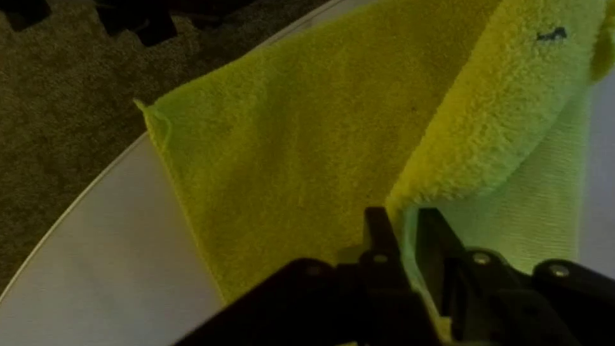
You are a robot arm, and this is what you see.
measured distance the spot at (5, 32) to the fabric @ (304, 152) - 117.0 centimeters
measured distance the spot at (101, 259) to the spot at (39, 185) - 110.5 centimeters
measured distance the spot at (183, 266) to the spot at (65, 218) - 7.5 centimeters
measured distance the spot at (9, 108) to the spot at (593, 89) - 130.5 centimeters
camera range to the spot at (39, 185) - 123.0 centimeters
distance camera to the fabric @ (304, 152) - 23.7 centimeters
